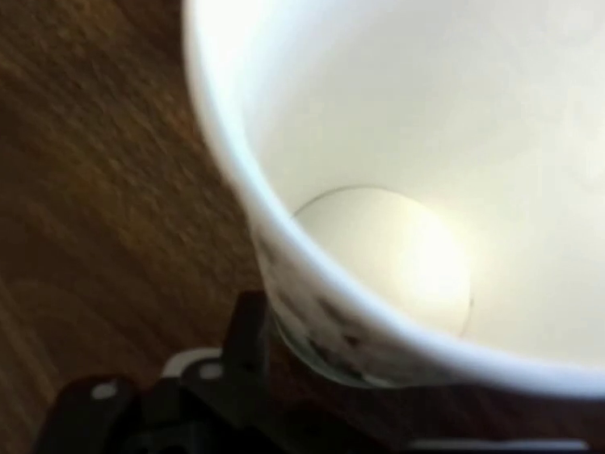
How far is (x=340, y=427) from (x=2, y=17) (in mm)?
185

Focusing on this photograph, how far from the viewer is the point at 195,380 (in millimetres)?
111

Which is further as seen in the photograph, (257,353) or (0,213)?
(0,213)

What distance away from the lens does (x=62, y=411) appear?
0.101 m

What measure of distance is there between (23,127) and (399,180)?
0.388 feet

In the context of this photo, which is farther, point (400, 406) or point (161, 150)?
point (161, 150)

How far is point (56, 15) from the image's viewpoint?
0.206 meters

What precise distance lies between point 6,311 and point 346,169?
105mm

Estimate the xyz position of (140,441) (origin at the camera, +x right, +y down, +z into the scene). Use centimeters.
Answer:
(-3.0, 3.9, 10.8)

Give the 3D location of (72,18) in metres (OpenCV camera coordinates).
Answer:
(-0.078, -0.070, 0.206)

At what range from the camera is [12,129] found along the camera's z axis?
18.8cm

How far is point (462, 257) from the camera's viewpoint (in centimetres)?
18.0

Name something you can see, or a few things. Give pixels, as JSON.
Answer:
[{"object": "white coffee cup", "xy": [503, 168]}]

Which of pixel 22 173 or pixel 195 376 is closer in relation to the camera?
pixel 195 376

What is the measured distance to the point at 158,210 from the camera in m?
0.183

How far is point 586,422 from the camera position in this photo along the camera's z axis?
17.2 cm

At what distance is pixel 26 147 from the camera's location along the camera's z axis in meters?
0.186
